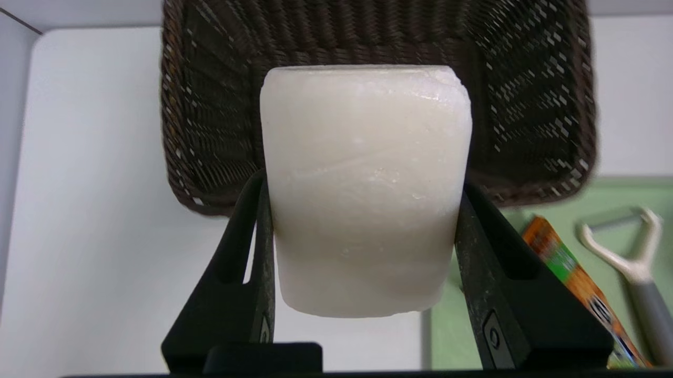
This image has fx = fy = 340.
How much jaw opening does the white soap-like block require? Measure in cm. 6.3cm
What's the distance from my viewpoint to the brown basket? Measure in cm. 28.8cm
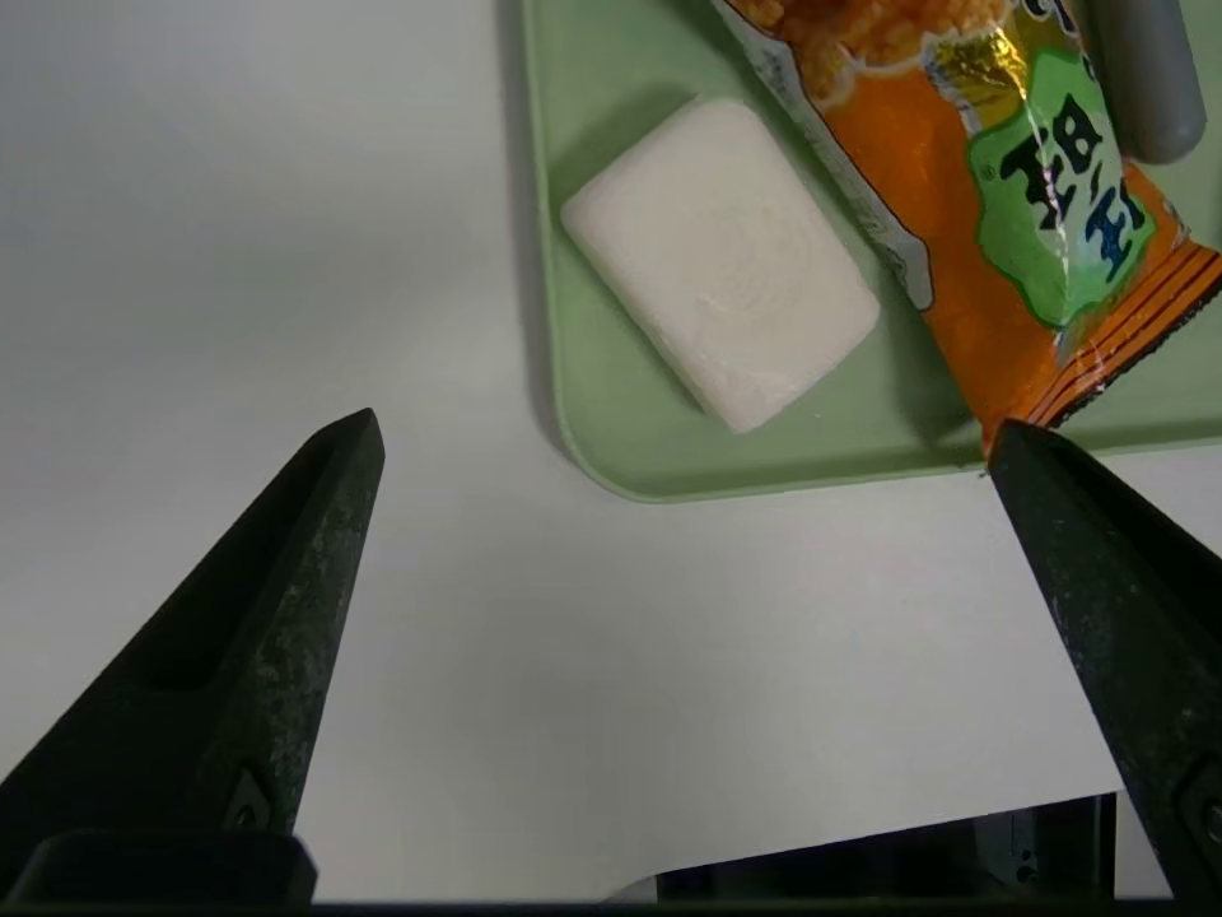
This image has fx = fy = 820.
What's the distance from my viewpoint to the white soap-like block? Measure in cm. 23.1cm
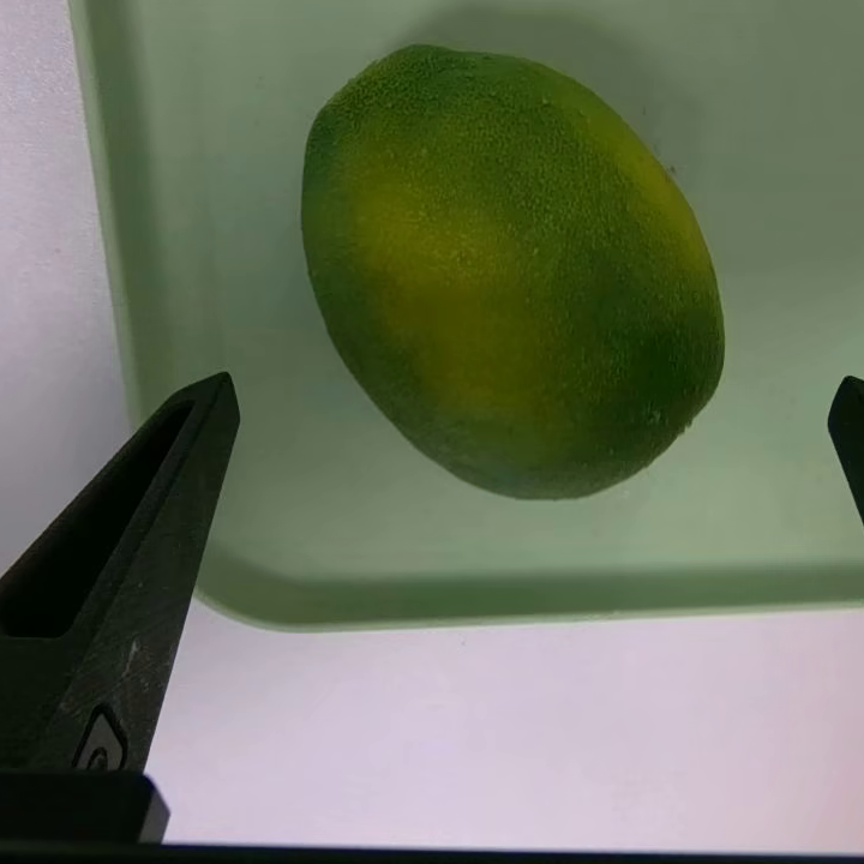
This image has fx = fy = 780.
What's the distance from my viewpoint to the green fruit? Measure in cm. 11.4cm
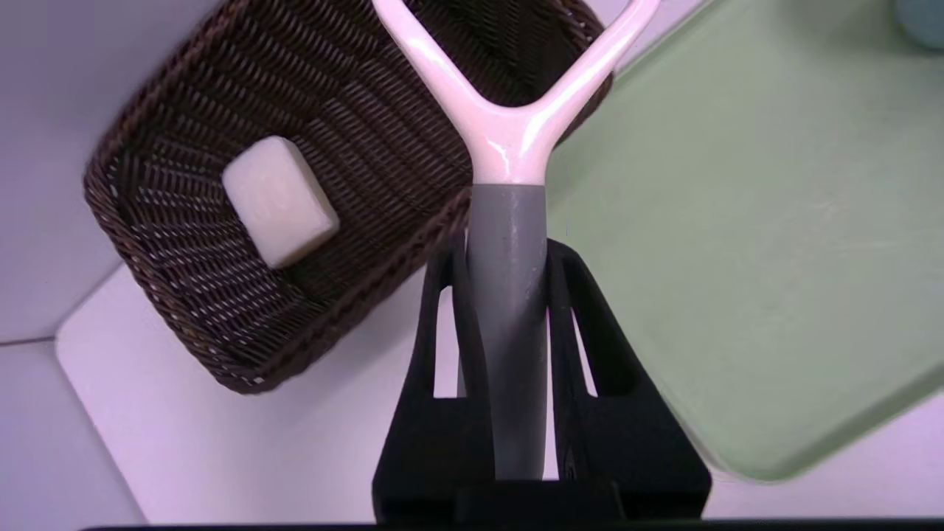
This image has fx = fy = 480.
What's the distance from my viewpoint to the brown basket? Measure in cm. 33.5cm
